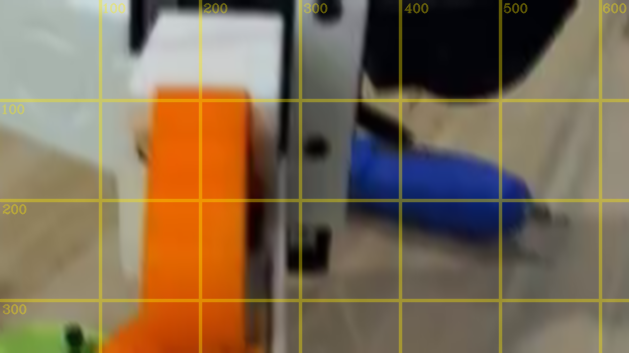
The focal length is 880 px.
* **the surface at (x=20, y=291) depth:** 18 inches
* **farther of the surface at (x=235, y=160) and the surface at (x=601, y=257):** the surface at (x=601, y=257)
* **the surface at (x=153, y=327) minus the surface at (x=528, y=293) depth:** -13 inches
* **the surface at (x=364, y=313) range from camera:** 18 inches
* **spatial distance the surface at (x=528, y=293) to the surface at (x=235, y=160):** 14 inches
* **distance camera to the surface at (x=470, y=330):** 18 inches
